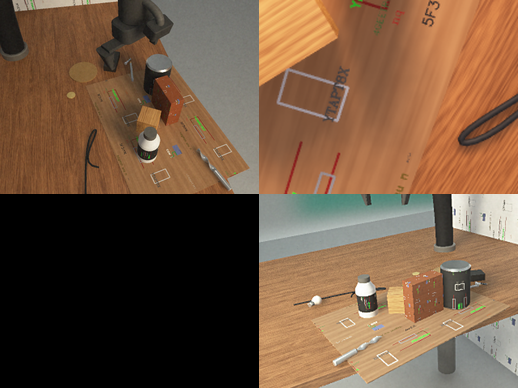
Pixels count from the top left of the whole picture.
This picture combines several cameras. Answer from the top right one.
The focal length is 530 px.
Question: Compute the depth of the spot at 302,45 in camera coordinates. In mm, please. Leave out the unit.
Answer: 287

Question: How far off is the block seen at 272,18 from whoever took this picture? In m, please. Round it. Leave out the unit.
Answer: 0.28

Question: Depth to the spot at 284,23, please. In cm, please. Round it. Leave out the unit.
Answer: 28

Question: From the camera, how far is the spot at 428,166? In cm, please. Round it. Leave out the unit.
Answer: 36

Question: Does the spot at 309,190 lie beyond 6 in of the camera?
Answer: Yep

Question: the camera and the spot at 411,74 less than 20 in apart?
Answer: Yep

